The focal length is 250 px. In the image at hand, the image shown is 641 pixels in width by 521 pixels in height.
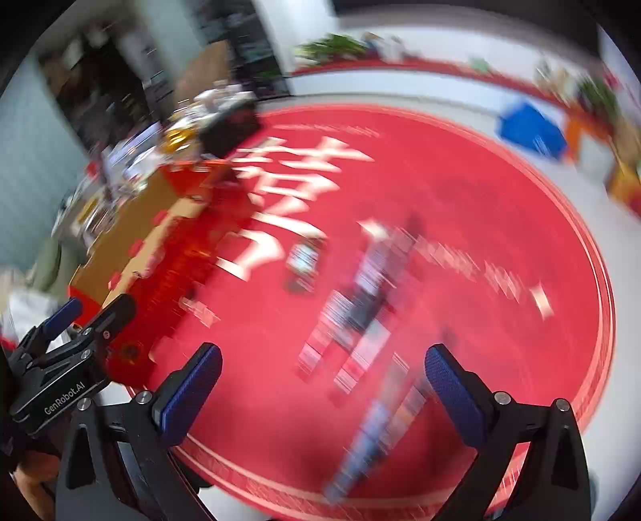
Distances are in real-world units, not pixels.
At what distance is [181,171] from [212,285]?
209mm

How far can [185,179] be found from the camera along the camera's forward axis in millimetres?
344

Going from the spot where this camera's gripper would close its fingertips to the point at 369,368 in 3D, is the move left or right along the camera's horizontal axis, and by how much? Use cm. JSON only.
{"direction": "right", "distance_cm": 3.6}

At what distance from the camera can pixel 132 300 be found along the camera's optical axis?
0.131 metres

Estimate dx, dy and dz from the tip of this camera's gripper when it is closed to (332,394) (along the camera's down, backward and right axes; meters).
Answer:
(0.060, -0.052, 0.006)

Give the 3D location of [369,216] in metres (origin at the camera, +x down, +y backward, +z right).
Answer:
(-0.065, -0.271, 0.053)

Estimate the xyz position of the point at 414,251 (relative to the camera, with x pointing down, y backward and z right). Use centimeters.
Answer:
(-2.2, -23.2, 9.0)

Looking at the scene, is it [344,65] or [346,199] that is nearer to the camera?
[346,199]

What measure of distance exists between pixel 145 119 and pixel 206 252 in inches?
145.91

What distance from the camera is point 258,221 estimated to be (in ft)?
1.036

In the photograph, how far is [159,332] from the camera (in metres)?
0.234

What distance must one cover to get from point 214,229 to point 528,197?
40.0 centimetres

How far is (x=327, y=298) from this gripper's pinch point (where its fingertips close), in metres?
0.101

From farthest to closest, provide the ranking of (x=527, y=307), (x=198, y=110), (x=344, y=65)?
(x=344, y=65) > (x=198, y=110) > (x=527, y=307)

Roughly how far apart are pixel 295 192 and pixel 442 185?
0.645ft

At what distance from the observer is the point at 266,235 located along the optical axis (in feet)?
0.971

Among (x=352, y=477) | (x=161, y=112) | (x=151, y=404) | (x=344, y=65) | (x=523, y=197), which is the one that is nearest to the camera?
(x=151, y=404)

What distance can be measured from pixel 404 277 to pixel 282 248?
139mm

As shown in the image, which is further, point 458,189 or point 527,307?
point 458,189

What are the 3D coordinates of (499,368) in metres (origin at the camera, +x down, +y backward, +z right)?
(0.077, -0.153, 0.144)

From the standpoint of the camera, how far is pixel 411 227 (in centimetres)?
24.9

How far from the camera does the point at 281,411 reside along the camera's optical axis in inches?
7.17

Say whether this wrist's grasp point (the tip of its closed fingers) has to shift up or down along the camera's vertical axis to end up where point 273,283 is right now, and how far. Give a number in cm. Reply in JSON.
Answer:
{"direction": "up", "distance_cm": 2.7}

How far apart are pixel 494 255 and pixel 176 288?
1.114 feet

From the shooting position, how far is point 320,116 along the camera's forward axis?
467mm

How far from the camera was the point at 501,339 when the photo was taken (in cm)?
16.4

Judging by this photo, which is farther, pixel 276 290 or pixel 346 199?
pixel 346 199
